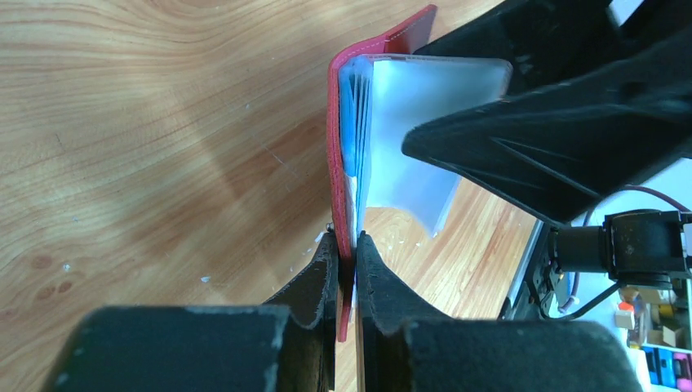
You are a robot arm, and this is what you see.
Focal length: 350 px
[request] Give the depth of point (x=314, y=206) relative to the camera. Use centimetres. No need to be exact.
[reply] 21
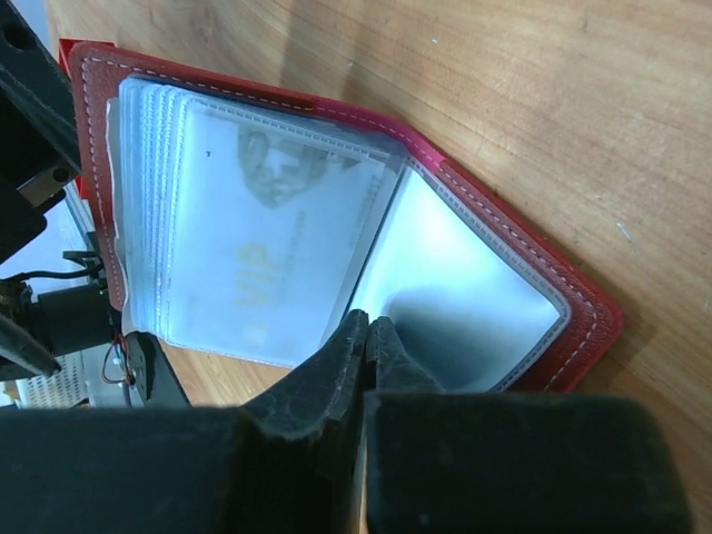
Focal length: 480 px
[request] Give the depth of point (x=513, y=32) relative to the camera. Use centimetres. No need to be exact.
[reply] 10
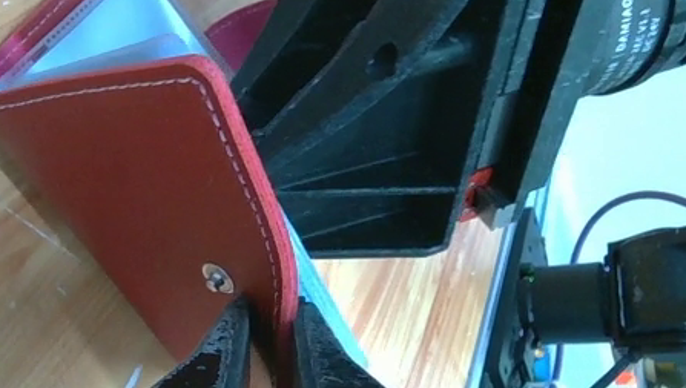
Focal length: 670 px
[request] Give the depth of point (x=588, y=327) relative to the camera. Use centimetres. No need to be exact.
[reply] 51
